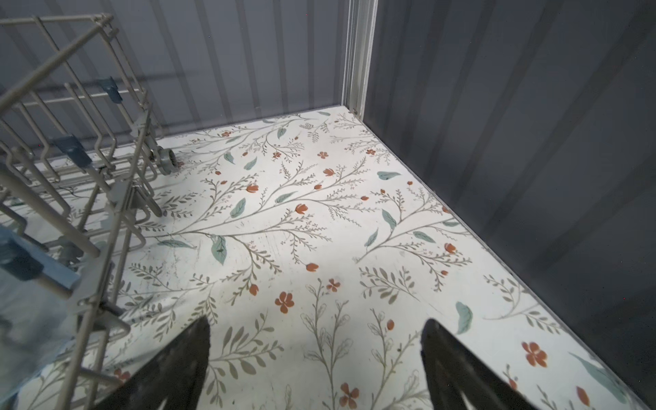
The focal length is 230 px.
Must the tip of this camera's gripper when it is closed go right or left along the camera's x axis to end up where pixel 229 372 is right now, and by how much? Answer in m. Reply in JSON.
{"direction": "left", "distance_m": 0.062}

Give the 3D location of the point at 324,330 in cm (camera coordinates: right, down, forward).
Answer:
(0.7, 10.0, 18.7)

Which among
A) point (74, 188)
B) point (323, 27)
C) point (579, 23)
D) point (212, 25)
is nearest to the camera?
point (579, 23)

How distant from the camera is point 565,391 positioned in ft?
0.527

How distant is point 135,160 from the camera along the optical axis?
0.206 meters

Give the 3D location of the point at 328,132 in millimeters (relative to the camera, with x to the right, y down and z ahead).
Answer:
(21, -109, 397)

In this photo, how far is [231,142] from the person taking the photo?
37.6 cm

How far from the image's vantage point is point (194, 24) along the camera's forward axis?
34.2 cm

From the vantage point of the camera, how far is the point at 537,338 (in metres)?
0.183

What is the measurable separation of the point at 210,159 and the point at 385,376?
0.326 m

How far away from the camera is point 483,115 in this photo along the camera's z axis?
255mm

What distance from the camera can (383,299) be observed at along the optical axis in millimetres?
204

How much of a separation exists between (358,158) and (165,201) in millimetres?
265

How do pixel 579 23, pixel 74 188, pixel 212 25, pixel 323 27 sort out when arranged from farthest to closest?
pixel 323 27 > pixel 212 25 > pixel 74 188 > pixel 579 23

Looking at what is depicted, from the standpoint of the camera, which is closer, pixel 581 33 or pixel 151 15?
pixel 581 33

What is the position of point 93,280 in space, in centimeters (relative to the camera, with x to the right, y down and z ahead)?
(-12.4, 4.2, 12.8)

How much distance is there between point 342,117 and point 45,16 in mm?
422

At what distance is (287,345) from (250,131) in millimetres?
324

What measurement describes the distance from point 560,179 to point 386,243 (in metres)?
0.162

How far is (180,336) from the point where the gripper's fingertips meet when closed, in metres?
0.048

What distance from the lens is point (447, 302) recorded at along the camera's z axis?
202 millimetres

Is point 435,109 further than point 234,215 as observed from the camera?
Yes

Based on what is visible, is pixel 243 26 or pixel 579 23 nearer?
pixel 579 23

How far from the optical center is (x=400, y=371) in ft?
0.554

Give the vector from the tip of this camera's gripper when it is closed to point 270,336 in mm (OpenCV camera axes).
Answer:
(-35, 53, 90)

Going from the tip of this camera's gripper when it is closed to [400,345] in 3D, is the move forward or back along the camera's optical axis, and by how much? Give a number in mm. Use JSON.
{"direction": "forward", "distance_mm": 86}

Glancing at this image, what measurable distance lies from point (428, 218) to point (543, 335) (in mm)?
126
